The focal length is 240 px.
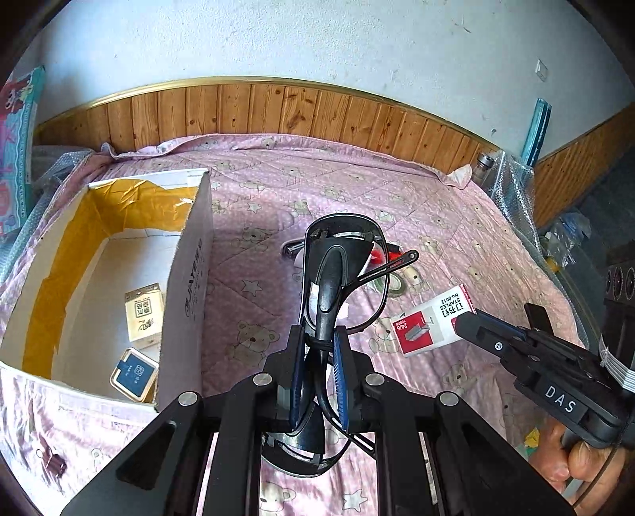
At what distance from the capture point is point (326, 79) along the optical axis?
20.55 inches

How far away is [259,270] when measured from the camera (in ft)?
1.14

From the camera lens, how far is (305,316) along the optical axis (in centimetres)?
12.4

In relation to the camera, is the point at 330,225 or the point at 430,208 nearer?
the point at 330,225

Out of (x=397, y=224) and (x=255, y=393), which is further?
(x=397, y=224)

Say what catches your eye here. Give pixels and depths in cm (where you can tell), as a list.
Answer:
- small binder clip (54, 464)
- small blue-labelled tin (133, 371): 16.7 cm
- beige packet (145, 318): 23.1 cm

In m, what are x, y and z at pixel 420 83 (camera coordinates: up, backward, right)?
(0.571, -0.538, 0.319)

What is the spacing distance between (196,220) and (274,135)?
489 millimetres

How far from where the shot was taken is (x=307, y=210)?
47.0 centimetres

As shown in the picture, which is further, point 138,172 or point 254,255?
point 138,172

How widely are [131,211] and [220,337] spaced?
256 millimetres

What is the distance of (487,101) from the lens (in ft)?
1.86

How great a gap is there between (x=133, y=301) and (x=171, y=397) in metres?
0.18

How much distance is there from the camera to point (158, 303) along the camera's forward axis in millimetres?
249

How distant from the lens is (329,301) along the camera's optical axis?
122 millimetres

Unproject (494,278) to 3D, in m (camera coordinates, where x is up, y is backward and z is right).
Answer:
(-0.023, -0.443, 0.400)

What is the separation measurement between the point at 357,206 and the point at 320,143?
0.29 m

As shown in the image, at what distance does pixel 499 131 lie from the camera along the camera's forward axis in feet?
2.17
